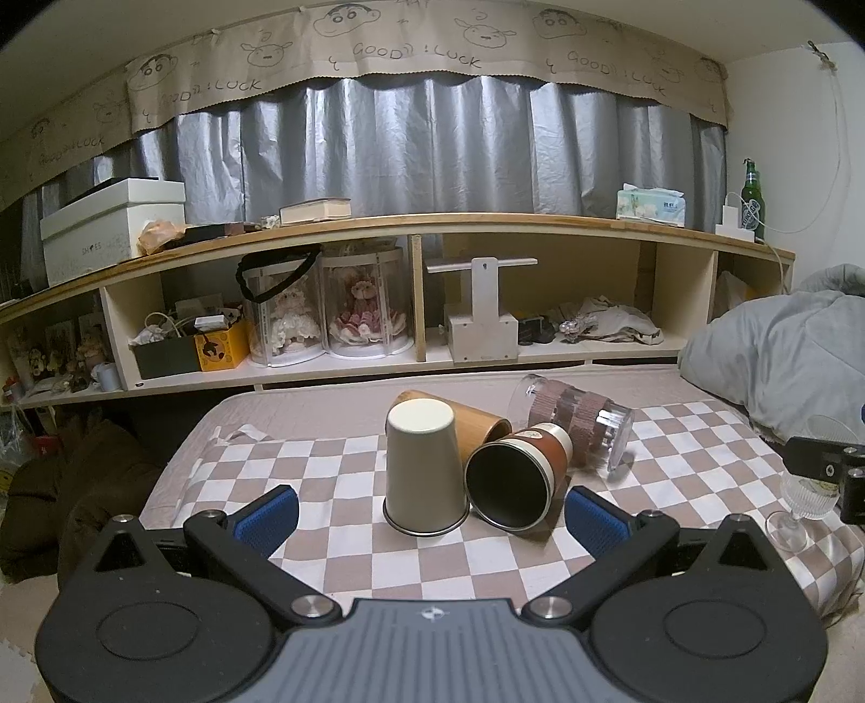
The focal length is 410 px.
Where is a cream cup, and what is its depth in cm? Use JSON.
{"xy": [424, 466], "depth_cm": 32.9}
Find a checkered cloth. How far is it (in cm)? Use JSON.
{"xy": [347, 486], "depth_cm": 41.1}
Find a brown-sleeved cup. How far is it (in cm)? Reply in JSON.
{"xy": [517, 476], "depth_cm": 35.0}
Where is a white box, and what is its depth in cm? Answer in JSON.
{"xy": [112, 228], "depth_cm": 59.5}
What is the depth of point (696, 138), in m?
0.878
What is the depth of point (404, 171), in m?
0.919
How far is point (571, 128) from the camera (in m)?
0.879
